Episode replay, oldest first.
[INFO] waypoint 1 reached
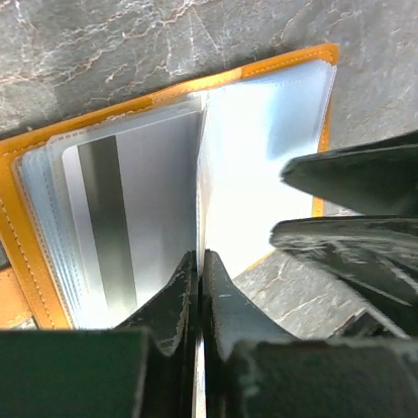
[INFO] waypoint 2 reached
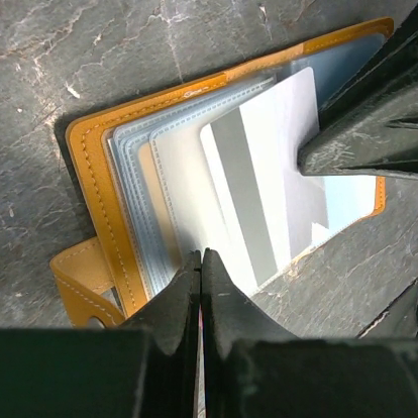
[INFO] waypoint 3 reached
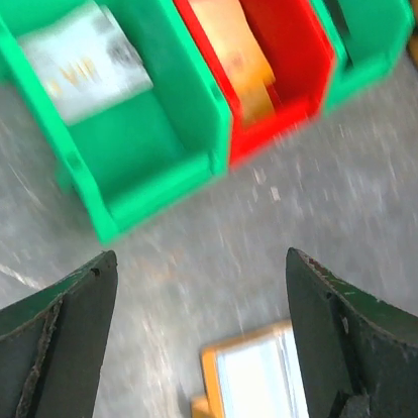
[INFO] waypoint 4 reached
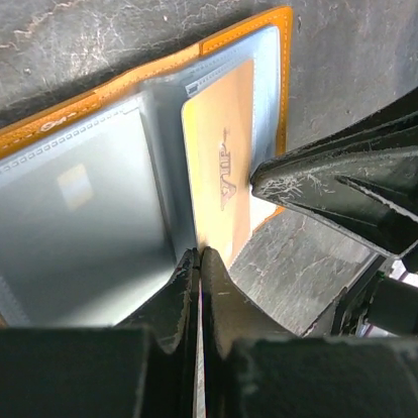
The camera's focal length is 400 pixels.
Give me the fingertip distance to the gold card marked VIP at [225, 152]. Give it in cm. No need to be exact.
4 cm.
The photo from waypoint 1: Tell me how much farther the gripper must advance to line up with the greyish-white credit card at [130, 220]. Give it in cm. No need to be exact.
1 cm.
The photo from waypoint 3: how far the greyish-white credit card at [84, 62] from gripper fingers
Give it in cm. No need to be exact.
22 cm.
